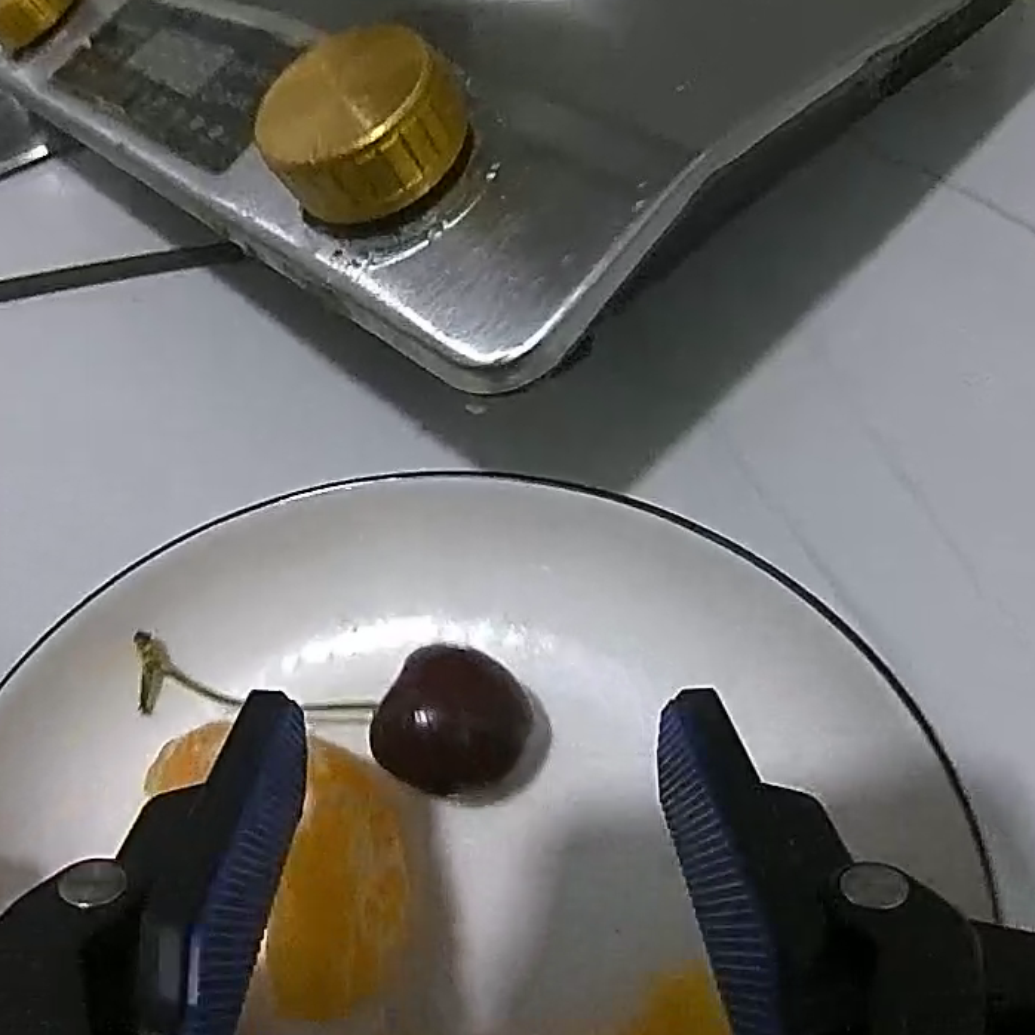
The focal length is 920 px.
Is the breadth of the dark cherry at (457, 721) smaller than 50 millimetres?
yes

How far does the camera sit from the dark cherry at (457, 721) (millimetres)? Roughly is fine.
It's about 146 millimetres away.

